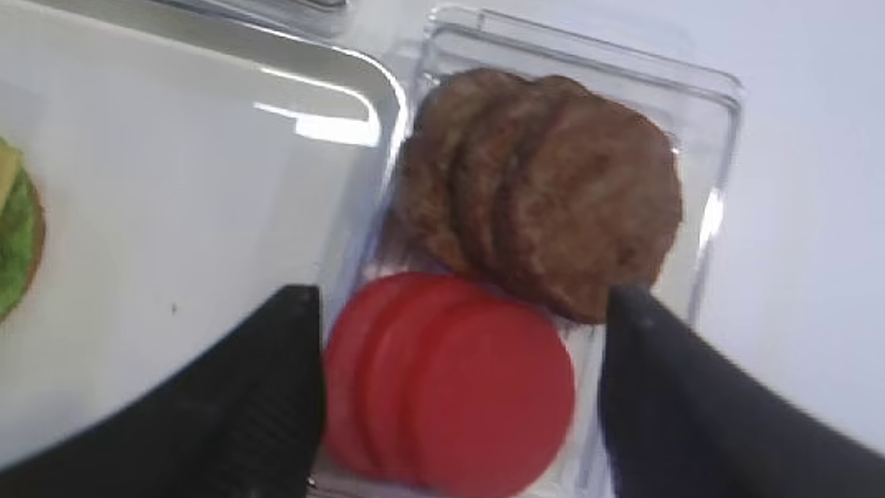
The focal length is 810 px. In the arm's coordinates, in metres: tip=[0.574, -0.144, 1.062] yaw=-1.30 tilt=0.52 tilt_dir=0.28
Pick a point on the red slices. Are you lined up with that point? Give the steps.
Red slices: pixel (455, 389)
Spot straight below the gripper: (461, 315)
Error right in the image ≈ -0.001 m
Error up in the image ≈ -0.028 m
Image right, in the arm's axes = (cos(yaw), sin(yaw)) = (cos(-1.30), sin(-1.30)) = (0.267, -0.964)
Image up, in the arm's axes = (-sin(yaw), cos(yaw)) = (0.964, 0.267)
Move = error right × image right + error up × image up = -0.001 × (0.267, -0.964) + (-0.028) × (0.964, 0.267) = (-0.027, -0.007) m
Target = tip + move = (0.574, -0.144) + (-0.027, -0.007) = (0.547, -0.151) m
Distance to move = √((-0.027)² + (-0.007)²) = 0.028 m
Lined up (within 0.02 m)? 0.028 ≥ 0.02, so no
